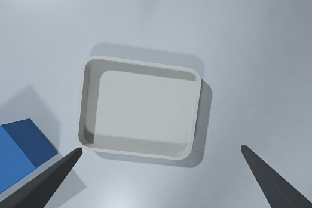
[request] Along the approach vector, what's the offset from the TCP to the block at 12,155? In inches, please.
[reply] 2.3 in
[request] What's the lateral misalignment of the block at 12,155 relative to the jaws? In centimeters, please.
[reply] Left 15.5 cm
